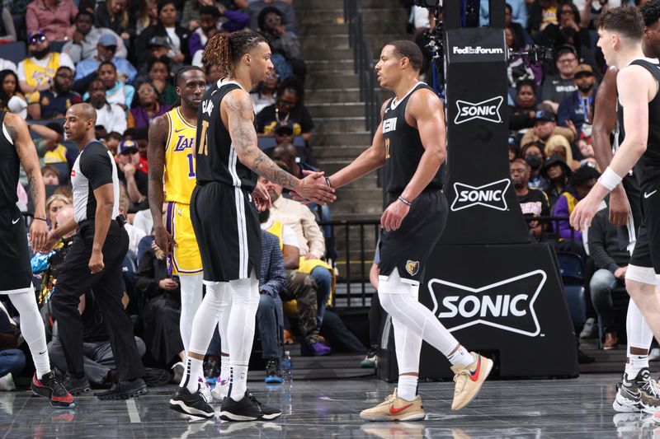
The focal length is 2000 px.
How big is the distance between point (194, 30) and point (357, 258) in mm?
6181

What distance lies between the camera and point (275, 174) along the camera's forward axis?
10.2 m

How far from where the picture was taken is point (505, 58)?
1389 cm

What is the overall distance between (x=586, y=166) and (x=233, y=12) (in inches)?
358

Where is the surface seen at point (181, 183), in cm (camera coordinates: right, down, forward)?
(-96, -24, 1293)

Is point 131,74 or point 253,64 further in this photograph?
point 131,74

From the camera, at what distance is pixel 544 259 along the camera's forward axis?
14.1 metres

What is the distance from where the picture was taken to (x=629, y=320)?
10.9 m

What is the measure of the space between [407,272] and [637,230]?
1.38m

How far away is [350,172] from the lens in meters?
11.5

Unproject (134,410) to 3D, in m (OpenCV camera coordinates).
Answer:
(-1.15, 1.13, 11.77)

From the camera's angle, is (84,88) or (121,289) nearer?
(121,289)

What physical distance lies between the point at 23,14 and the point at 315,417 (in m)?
17.5

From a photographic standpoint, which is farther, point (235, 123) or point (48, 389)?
point (48, 389)

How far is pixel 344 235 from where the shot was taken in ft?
73.0

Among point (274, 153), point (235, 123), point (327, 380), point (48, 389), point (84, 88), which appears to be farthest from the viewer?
point (84, 88)

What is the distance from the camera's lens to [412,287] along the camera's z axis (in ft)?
35.5

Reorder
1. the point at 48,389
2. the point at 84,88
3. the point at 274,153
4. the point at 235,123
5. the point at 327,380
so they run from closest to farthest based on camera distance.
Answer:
the point at 235,123 < the point at 48,389 < the point at 327,380 < the point at 274,153 < the point at 84,88

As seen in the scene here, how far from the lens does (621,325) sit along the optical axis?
690 inches

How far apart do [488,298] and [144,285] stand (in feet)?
10.5

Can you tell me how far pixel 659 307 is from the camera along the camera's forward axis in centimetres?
1020

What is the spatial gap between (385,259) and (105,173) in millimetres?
2605

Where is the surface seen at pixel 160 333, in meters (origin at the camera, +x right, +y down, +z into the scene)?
(-1.31, 0.88, 15.40)
